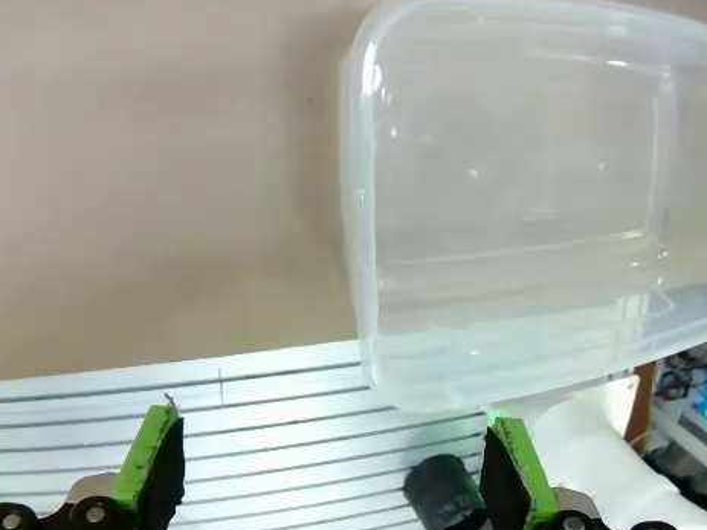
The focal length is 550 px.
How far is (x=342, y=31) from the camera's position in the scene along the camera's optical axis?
305 millimetres

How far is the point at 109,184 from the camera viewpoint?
0.962 feet

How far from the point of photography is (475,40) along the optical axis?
32.9 centimetres

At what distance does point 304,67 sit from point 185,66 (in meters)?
0.068

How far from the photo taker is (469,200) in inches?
14.38

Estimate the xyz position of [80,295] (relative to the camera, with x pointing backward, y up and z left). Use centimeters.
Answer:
(-30.8, -1.8, 16.5)

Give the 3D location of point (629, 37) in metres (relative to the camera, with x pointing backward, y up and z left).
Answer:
(-0.362, 0.173, -0.213)

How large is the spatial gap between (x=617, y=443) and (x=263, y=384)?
16.58 inches

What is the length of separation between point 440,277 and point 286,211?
0.385ft

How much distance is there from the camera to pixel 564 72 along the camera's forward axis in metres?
0.355

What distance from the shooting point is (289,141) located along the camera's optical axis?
317 millimetres

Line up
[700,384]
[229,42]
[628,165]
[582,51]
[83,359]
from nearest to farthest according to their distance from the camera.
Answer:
[229,42] → [83,359] → [582,51] → [628,165] → [700,384]

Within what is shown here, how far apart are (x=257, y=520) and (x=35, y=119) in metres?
0.492

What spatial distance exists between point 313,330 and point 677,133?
13.42 inches

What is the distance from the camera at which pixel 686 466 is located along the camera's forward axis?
1812mm

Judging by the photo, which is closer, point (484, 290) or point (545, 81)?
point (545, 81)

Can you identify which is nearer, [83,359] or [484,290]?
[83,359]

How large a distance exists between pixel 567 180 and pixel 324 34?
0.203 metres

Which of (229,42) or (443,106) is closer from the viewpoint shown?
(229,42)

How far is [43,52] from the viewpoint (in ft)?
0.848

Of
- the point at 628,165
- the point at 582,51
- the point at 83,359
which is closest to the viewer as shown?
the point at 83,359

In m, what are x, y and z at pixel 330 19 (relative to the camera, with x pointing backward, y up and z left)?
(-0.301, 0.143, 0.011)

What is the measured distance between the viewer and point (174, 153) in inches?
11.82
